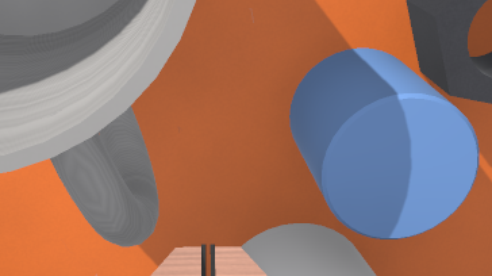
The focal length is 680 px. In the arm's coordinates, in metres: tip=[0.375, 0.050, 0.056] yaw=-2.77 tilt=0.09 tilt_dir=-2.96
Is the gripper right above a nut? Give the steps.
Nut: at (454, 10)
Going straight down, the gripper lands at: (184, 114)
Offset right in the image: about 0.067 m
Offset up in the image: about 0.033 m
Image right, in the arm's axes = (cos(yaw), sin(yaw)) = (cos(-2.77), sin(-2.77)) = (-0.932, -0.363)
Image up, in the arm's axes = (-sin(yaw), cos(yaw)) = (0.363, -0.932)
Move = offset right * image right + offset up * image up = 0.067 * (-0.932, -0.363) + 0.033 * (0.363, -0.932) = (-0.050, -0.055) m
Goal = tip + move = (0.375, 0.050) + (-0.050, -0.055) = (0.325, -0.005) m
Length of the move = sqrt((-0.050)^2 + (-0.055)^2) = 0.074 m
Lined up (within 0.02 m)? 0.074 >= 0.02, so no
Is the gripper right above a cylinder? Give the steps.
Cylinder: at (383, 143)
Going straight down, the gripper lands at: (184, 114)
Offset right in the image: about 0.045 m
Offset up in the image: about 0.005 m, ignoring height (the point only appears below the landing spot because of the viewpoint)
Image right, in the arm's axes = (cos(yaw), sin(yaw)) = (cos(-2.77), sin(-2.77)) = (-0.932, -0.363)
Image up, in the arm's axes = (-sin(yaw), cos(yaw)) = (0.363, -0.932)
Move = offset right * image right + offset up * image up = 0.045 * (-0.932, -0.363) + 0.005 * (0.363, -0.932) = (-0.040, -0.021) m
Goal = tip + move = (0.375, 0.050) + (-0.040, -0.021) = (0.335, 0.029) m
Length of the move = sqrt((-0.040)^2 + (-0.021)^2) = 0.045 m
Lined up (within 0.02 m)? 0.045 >= 0.02, so no
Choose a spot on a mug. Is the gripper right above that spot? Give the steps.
Mug: at (30, 4)
Going straight down, the gripper lands at: (184, 114)
Offset right in the image: about -0.039 m
Offset up in the image: about 0.033 m
Image right, in the arm's axes = (cos(yaw), sin(yaw)) = (cos(-2.77), sin(-2.77)) = (-0.932, -0.363)
Image up, in the arm's axes = (-sin(yaw), cos(yaw)) = (0.363, -0.932)
Move = offset right * image right + offset up * image up = -0.039 * (-0.932, -0.363) + 0.033 * (0.363, -0.932) = (0.048, -0.017) m
Goal = tip + move = (0.375, 0.050) + (0.048, -0.017) = (0.423, 0.033) m
Length of the move = sqrt(0.048^2 + (-0.017)^2) = 0.051 m
Lined up (within 0.02 m)? 0.051 >= 0.02, so no
